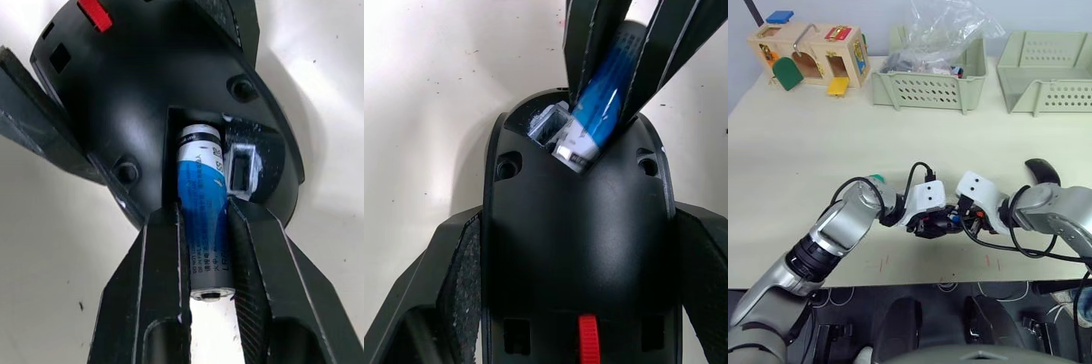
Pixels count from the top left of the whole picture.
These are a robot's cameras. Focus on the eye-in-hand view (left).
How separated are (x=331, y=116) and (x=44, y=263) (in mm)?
112

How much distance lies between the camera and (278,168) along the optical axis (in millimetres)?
100

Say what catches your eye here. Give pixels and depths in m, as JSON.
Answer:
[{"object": "battery", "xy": [203, 205], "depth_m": 0.096}]

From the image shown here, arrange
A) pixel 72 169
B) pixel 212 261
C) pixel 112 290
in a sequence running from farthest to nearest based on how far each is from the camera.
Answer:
pixel 72 169, pixel 212 261, pixel 112 290

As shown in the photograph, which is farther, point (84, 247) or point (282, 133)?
point (84, 247)

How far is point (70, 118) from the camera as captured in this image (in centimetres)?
10.8

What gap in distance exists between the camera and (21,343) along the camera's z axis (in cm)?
12.1

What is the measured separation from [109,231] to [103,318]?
0.066 metres

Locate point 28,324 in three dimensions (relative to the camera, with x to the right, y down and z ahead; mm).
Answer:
(-54, 50, 121)

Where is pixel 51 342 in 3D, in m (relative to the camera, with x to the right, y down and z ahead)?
(-0.045, 0.056, 0.120)

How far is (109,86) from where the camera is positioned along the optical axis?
10.5 centimetres

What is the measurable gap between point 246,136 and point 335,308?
0.052 metres

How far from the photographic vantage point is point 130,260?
0.071 m

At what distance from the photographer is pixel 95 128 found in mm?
106

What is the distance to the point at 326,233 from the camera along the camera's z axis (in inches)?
4.67

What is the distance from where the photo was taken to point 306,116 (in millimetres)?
125

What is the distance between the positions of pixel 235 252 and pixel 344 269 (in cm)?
5.0

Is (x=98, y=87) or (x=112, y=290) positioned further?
(x=98, y=87)
